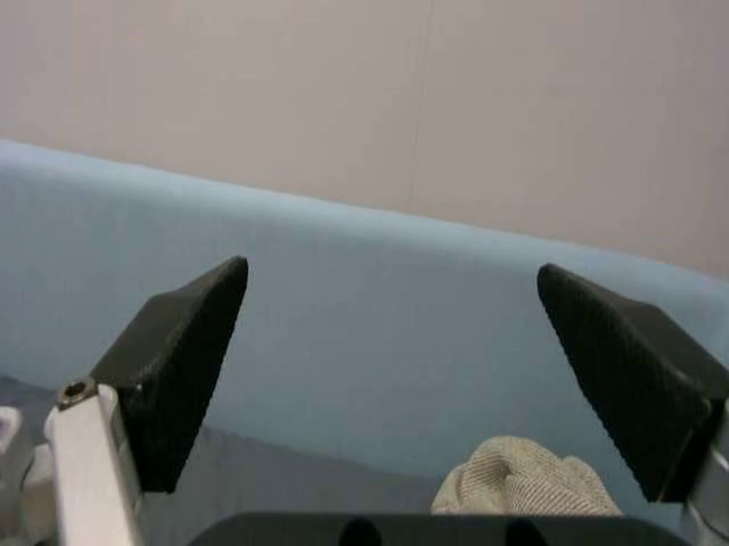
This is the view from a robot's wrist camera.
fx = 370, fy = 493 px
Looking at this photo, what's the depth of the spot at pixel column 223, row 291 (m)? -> The estimated depth of the spot at pixel column 223, row 291 from the camera is 0.108 metres.
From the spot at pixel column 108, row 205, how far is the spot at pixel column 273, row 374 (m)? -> The spot at pixel column 108, row 205 and the spot at pixel column 273, row 374 are 0.413 metres apart.
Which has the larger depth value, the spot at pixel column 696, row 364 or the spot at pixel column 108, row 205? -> Depth comparison of the spot at pixel column 696, row 364 and the spot at pixel column 108, row 205: the farther is the spot at pixel column 108, row 205.
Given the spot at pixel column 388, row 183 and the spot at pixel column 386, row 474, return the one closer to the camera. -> Of the spot at pixel column 388, row 183 and the spot at pixel column 386, row 474, the shallower in depth is the spot at pixel column 386, row 474.
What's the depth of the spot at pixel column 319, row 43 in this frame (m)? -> From the look of it, the spot at pixel column 319, row 43 is 0.782 metres from the camera.
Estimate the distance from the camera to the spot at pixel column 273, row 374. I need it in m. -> The distance from the camera to the spot at pixel column 273, row 374 is 0.746 metres.
